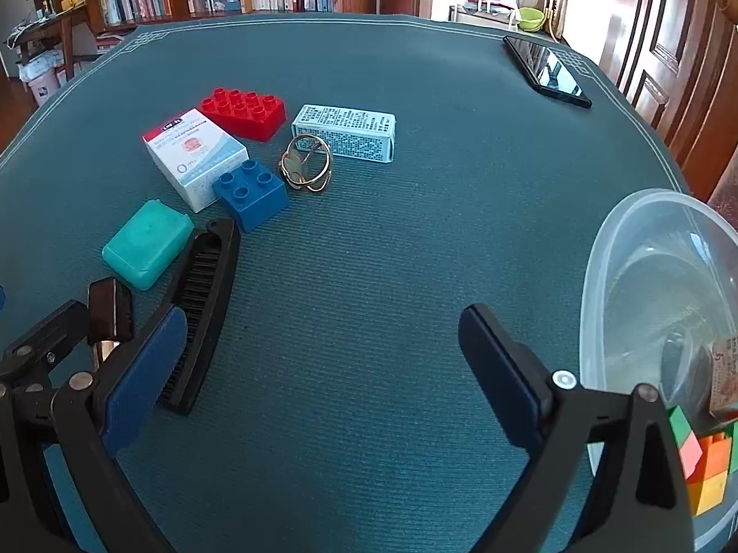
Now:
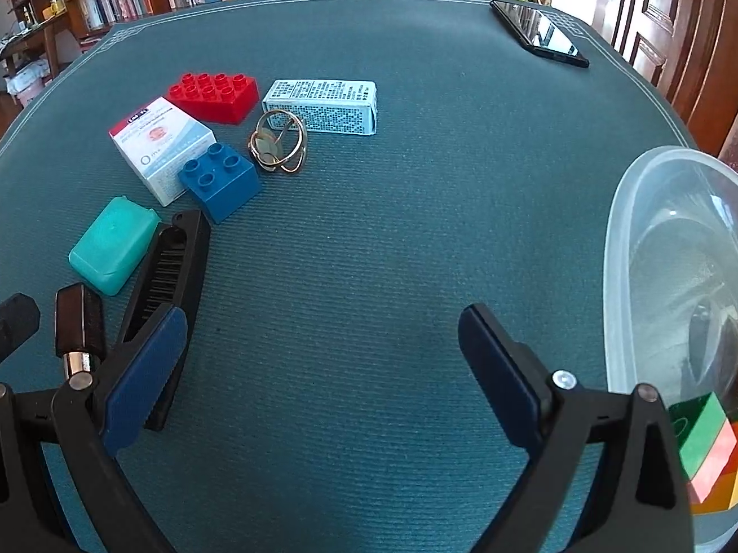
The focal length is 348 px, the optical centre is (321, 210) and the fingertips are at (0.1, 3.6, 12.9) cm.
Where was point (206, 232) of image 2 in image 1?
[237, 240]
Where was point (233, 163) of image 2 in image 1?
[266, 180]
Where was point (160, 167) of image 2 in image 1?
[197, 177]
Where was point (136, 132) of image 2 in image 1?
[171, 140]
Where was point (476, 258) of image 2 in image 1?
[474, 278]
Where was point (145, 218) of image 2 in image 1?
[180, 222]
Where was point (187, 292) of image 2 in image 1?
[221, 292]
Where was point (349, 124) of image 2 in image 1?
[370, 152]
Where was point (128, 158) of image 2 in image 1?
[163, 164]
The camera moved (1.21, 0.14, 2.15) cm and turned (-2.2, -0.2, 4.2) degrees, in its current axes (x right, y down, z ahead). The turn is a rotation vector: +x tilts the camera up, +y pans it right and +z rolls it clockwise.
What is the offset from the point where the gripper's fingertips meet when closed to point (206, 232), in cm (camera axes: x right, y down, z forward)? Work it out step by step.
Same point in image 1: (237, 240)
Lens distortion: too large to triangulate
Depth ≈ 15.9 cm
Right of the camera ≈ -5.5 cm
Down from the camera ≈ 1.0 cm
From the fingertips = (right, down, depth) - fingertips = (-5.5, 1.0, 15.9) - (0.1, 3.6, 12.9) = (-5.6, -2.6, 3.0) cm
Between the fingers? no
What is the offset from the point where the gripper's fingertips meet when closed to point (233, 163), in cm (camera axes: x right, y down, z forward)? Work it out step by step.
Same point in image 1: (266, 180)
Lens distortion: small
Corrected for the turn = (266, 180) rotated by (2.2, 0.2, -4.2) degrees = (264, 171)
Shift in x = 264 - 233 = 31 px
Pixels from centre = 264 - 321 = -57 px
Depth = (focal length · move right - pixels from centre · move ahead) / shift = (348 · 1.21 - (-57) · 2.15) / 31 = (421.08 - (-122.55)) / 31 = 543.63 / 31 = 17.5 cm
Right of the camera ≈ -4.6 cm
Down from the camera ≈ -2.4 cm
From the fingertips = (right, down, depth) - fingertips = (-4.6, -2.4, 17.5) - (0.1, 3.6, 12.9) = (-4.7, -6.0, 4.6) cm
Between the fingers? no
